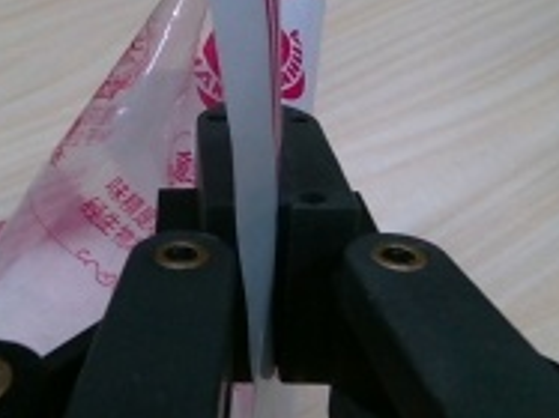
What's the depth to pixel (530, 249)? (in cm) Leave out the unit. 23.4
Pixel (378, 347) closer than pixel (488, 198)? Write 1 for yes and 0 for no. 1
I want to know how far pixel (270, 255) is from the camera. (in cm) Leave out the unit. 8.5
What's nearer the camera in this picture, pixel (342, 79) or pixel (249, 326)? pixel (249, 326)
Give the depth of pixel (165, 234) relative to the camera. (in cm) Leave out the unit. 8.0
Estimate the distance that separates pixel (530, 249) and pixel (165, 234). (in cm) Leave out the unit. 18.3
